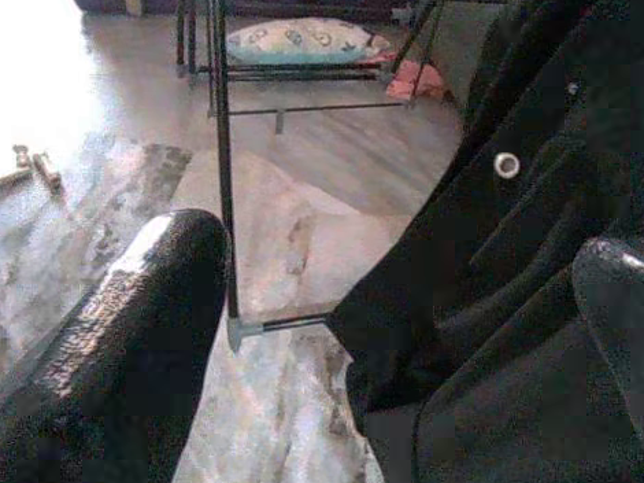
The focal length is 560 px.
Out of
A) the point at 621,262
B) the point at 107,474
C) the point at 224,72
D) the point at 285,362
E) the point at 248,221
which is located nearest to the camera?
the point at 107,474

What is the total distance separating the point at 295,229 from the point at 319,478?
466 millimetres

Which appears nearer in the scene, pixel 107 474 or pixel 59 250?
pixel 107 474

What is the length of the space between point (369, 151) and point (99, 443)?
1.264m

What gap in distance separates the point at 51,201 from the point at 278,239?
1.407 ft

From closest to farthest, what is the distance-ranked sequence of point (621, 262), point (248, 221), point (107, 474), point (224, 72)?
point (107, 474) < point (621, 262) < point (224, 72) < point (248, 221)

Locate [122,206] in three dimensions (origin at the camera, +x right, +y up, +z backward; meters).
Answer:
(-0.376, 0.068, -1.103)

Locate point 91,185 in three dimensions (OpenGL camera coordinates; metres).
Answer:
(-0.446, 0.109, -1.130)

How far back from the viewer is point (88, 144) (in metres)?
1.208

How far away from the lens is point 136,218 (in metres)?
1.084

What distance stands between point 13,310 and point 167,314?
98.2 centimetres

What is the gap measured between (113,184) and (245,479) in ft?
2.078

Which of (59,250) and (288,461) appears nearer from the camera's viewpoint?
(288,461)

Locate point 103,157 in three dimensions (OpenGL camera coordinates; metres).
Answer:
(-0.445, 0.175, -1.187)

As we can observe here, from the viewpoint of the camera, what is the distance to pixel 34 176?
3.709 feet

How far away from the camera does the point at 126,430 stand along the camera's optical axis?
67 millimetres

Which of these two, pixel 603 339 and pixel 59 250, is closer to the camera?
pixel 603 339

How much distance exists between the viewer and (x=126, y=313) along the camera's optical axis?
70 mm

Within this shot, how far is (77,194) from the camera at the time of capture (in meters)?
1.112

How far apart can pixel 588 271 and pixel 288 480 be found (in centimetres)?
79.0

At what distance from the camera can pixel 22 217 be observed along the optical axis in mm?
1059

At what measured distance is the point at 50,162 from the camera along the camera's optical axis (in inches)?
45.32

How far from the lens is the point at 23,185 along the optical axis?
3.643 feet
